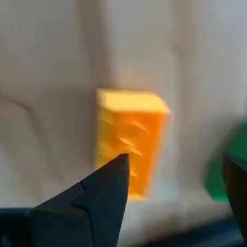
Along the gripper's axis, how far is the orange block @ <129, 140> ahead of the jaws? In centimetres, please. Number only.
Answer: 1.4
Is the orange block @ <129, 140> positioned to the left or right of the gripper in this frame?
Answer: left
